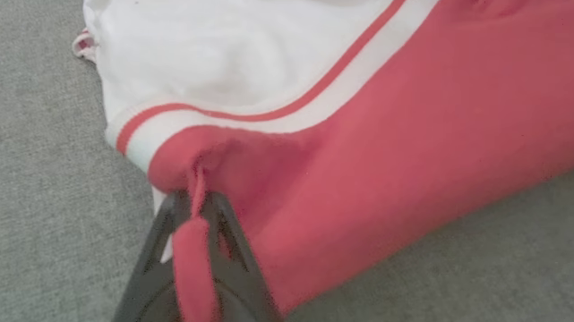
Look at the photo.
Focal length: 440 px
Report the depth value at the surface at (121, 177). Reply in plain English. The surface at (121, 177) lies at roughly 5.6 inches from the camera.
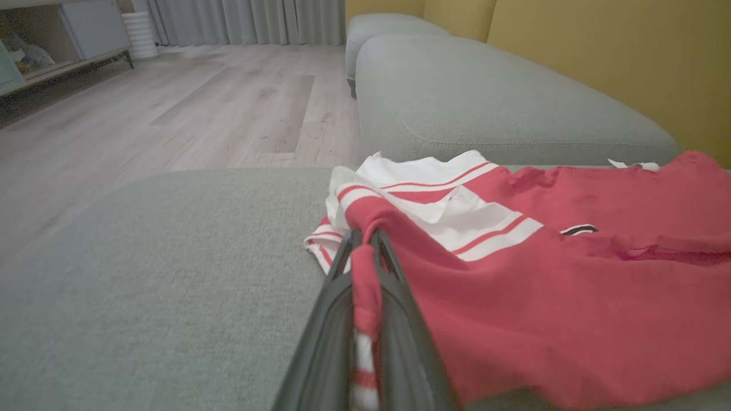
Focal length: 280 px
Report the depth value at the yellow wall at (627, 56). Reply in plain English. The yellow wall at (627, 56) lies at roughly 24.7 inches from the camera.
